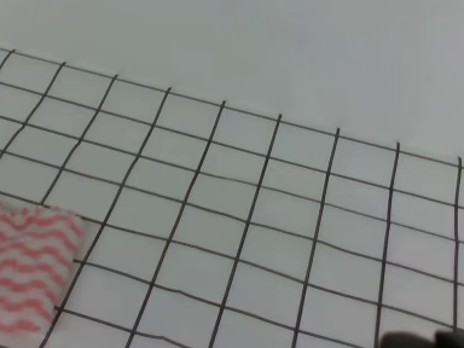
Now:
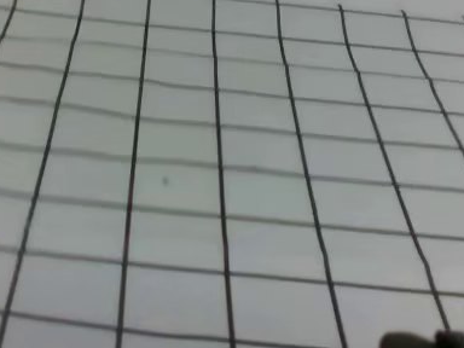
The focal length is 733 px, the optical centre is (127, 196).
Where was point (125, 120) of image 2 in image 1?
[294, 281]
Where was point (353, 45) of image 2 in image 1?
out of view
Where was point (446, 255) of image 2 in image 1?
out of view
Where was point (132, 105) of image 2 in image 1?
[302, 265]
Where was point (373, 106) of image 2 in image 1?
out of view
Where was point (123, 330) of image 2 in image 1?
out of view
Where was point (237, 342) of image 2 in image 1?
out of view
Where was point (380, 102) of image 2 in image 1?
out of view
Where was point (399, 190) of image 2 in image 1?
out of view
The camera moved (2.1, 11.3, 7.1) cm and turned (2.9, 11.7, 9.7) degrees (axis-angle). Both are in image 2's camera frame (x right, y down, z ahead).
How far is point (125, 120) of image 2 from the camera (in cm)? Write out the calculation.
Same point in image 1: (294, 281)
Lens distortion: small
With the camera's turn undone = (294, 281) rotated by (-2.9, -11.7, -9.7) degrees = (157, 300)
Disparity in y = 300 - 120 = 180 px
Pixels from centre = 300 - 196 = 104 px
Depth = (focal length · move down - pixels from centre · move ahead) / disparity = (733 · 11.3 - 104 · 7.1) / 180 = (8282.9 - 738.4) / 180 = 7544.5 / 180 = 41.9 cm
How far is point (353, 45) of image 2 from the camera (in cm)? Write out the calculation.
Same point in image 1: out of view, so can't triangulate
Depth by eye ≈ 52.8 cm
